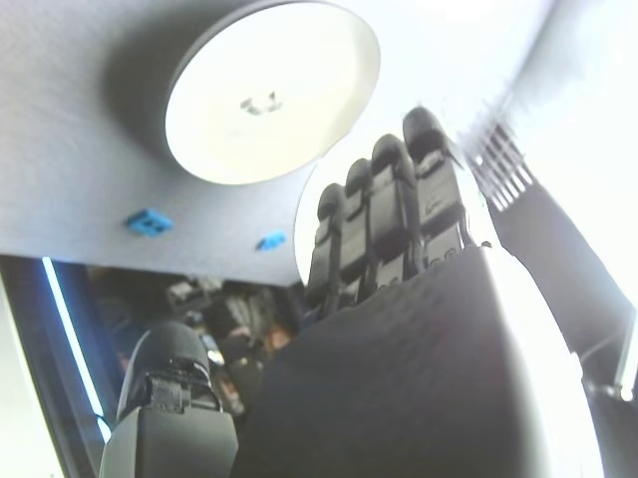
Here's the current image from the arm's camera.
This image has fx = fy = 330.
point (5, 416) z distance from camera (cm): 38.7
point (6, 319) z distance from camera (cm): 43.8
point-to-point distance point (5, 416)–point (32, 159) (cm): 37.3
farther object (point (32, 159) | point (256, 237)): point (256, 237)
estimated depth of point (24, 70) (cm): 17.0
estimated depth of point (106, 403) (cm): 48.8
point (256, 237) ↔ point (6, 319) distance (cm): 35.6
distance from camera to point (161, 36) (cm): 19.3
